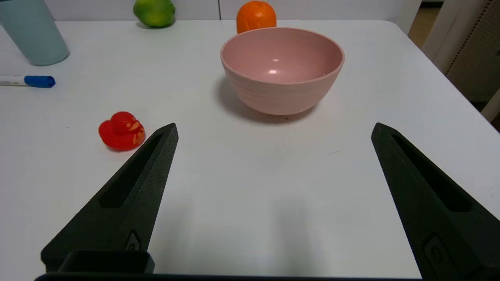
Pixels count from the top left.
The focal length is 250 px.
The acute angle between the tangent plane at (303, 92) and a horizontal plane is 76°.
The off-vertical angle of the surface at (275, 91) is 13°.
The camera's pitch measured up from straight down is 45°.
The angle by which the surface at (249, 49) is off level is 78°.
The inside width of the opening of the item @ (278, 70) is 143 mm.
